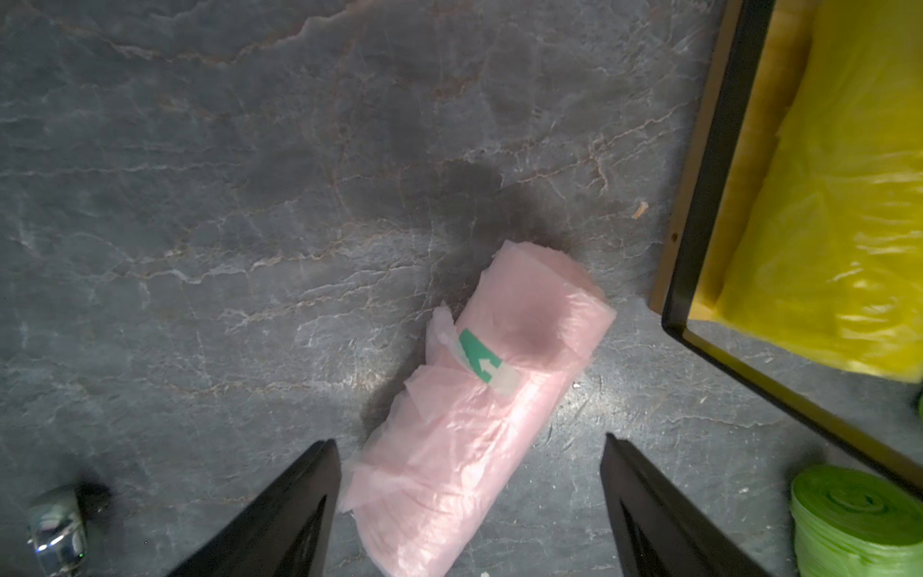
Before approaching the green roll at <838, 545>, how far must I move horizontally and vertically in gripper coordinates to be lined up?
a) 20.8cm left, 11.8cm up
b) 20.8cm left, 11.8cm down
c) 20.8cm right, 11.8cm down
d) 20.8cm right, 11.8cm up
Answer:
c)
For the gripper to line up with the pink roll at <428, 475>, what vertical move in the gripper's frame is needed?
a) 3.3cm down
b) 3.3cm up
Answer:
a)
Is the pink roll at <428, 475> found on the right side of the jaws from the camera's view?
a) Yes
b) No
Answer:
b)
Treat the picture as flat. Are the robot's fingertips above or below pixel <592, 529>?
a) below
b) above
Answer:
b)
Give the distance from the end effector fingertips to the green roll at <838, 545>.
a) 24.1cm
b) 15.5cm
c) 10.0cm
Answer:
a)
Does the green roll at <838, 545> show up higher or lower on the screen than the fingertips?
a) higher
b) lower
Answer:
b)
